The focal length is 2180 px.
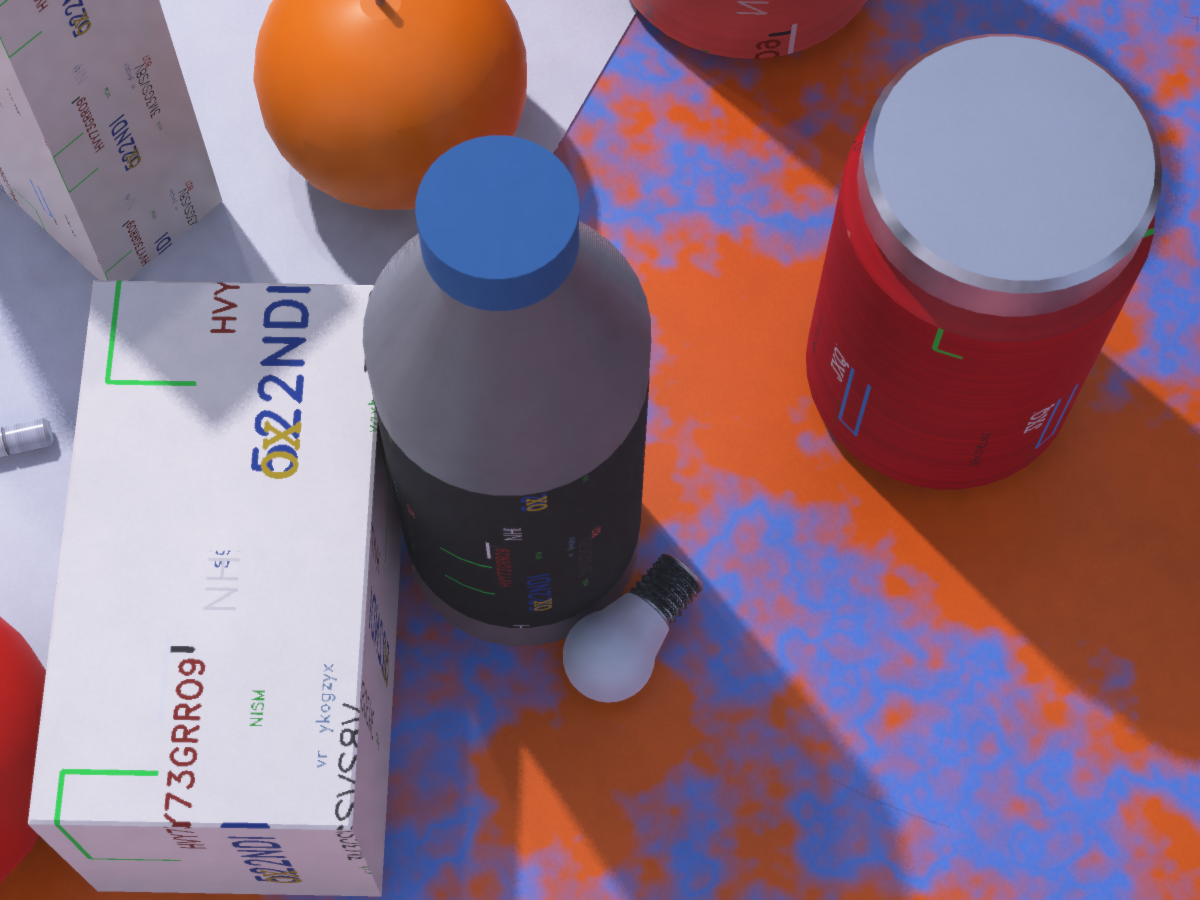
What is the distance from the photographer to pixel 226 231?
0.59 metres

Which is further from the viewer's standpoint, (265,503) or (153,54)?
(153,54)

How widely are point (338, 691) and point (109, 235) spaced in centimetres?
15.8

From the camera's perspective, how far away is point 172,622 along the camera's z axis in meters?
0.47

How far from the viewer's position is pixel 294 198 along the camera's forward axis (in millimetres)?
594

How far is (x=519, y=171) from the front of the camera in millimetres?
402

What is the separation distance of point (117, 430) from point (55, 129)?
0.07 meters

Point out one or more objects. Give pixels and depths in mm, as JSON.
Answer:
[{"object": "bottle", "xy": [511, 395], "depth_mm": 424}, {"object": "bulb", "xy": [628, 633], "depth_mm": 525}]

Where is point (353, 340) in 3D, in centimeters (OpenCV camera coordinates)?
(-5.6, -2.5, 49.8)

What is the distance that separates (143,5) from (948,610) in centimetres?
24.5

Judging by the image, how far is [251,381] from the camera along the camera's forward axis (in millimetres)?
494

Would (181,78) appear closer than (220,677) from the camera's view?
No

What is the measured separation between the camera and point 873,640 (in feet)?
1.79

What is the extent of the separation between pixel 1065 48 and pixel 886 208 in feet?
0.19

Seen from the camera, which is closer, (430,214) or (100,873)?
(430,214)

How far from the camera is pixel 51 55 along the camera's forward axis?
1.601ft

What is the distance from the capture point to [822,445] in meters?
0.57

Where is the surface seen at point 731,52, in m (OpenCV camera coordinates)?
(0.036, -0.110, 0.603)
